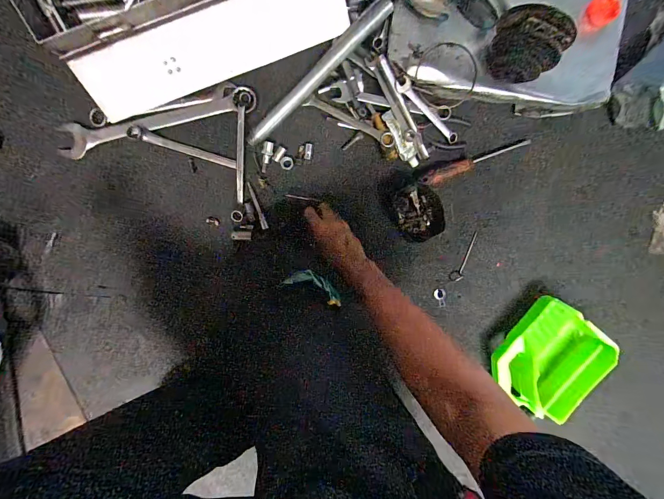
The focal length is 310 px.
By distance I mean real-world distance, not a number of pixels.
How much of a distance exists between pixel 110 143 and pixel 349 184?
0.441 meters

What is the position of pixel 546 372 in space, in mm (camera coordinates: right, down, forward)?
(457, 262, 670)

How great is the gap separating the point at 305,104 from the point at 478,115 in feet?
1.057

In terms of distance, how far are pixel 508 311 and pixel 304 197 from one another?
0.473 meters

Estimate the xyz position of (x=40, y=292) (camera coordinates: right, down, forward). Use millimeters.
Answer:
(-556, 82, 601)

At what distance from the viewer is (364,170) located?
1.935 ft

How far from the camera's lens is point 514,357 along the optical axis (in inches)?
23.20

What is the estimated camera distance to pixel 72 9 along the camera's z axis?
1.615 feet

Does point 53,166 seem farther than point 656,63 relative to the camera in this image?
Yes

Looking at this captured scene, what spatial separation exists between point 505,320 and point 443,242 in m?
0.212

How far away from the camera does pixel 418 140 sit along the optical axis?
57.2cm

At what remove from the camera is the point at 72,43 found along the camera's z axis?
47.0 centimetres

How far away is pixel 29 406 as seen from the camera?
605 millimetres

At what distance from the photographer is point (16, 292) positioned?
0.593 metres

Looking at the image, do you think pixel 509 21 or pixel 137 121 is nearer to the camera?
pixel 509 21

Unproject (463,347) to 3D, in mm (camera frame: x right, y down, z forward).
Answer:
(263, 196, 631)

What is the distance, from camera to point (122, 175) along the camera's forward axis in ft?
1.914

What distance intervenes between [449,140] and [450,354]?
1.361 ft

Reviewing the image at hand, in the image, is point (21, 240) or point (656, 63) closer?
point (656, 63)

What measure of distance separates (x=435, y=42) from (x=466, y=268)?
412mm

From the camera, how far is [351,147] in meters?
0.586
